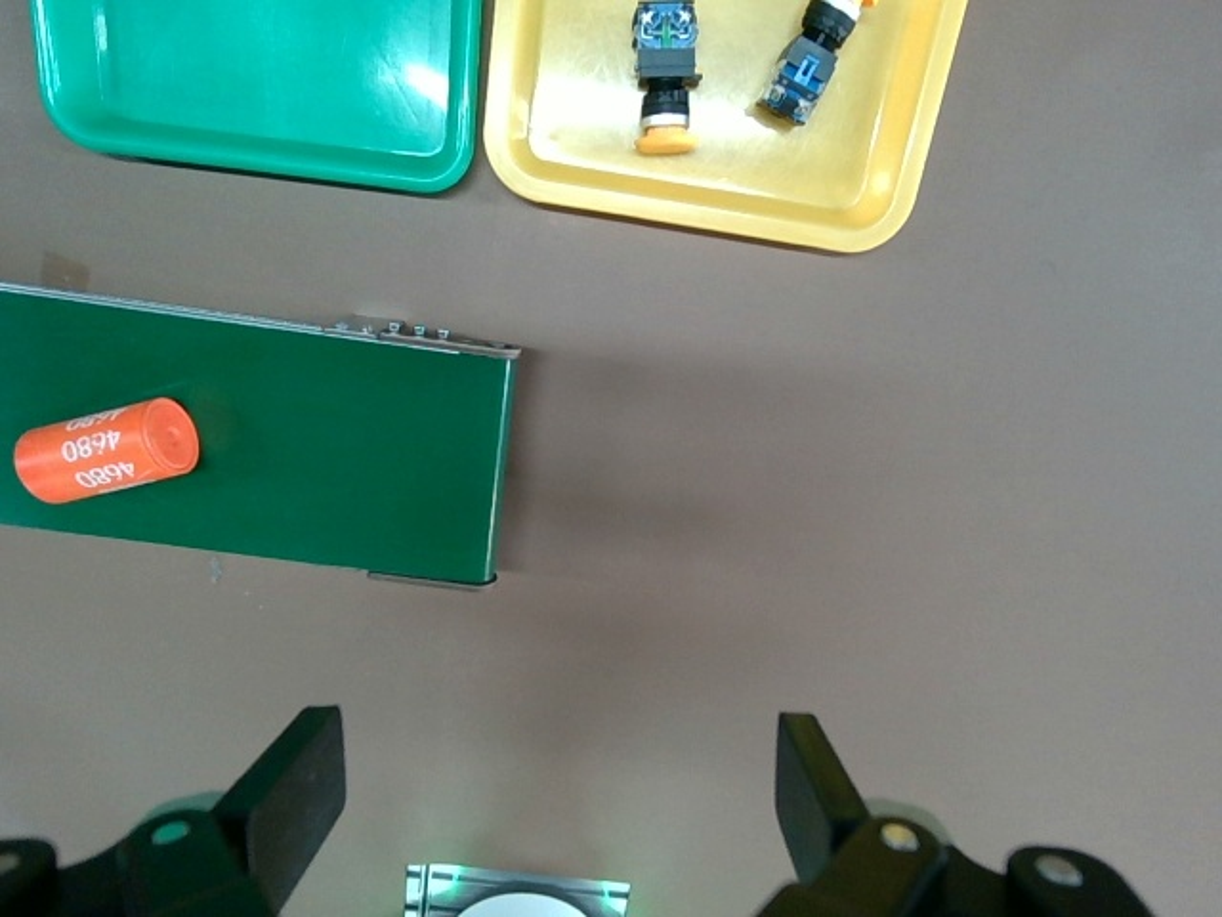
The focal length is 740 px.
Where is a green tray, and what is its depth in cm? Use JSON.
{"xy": [354, 90], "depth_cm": 45.2}
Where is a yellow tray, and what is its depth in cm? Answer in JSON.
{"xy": [829, 182], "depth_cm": 47.2}
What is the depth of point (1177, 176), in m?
0.473
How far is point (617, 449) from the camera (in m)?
0.526
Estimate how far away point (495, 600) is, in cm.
56.3
